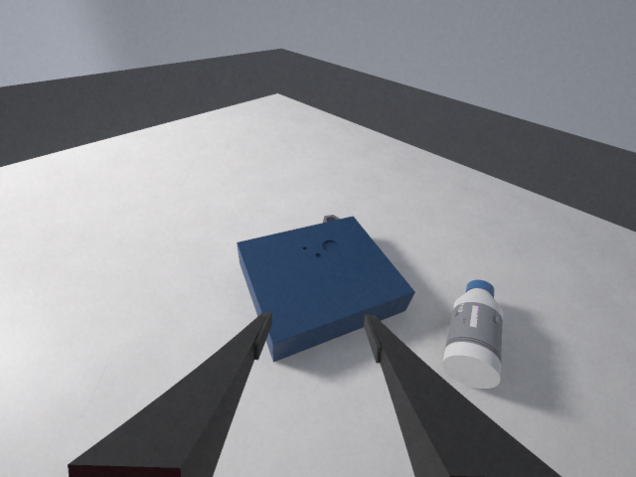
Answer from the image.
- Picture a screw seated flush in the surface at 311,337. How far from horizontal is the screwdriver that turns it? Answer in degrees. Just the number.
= 0
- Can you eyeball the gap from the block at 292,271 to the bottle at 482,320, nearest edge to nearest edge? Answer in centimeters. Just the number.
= 4.6
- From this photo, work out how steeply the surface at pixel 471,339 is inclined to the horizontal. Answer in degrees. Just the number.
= 24
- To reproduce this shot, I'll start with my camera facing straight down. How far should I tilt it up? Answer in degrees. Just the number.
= 47
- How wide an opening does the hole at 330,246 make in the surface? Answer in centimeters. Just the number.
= 2.2
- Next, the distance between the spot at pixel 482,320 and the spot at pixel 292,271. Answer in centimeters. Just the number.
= 20.2
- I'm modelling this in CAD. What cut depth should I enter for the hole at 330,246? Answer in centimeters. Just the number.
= 0.3
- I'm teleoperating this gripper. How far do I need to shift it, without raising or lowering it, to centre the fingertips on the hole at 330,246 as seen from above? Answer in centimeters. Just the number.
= 17.5
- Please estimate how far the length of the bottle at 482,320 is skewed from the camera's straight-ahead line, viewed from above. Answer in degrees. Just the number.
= 23
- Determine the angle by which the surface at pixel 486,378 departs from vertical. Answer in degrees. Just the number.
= 0
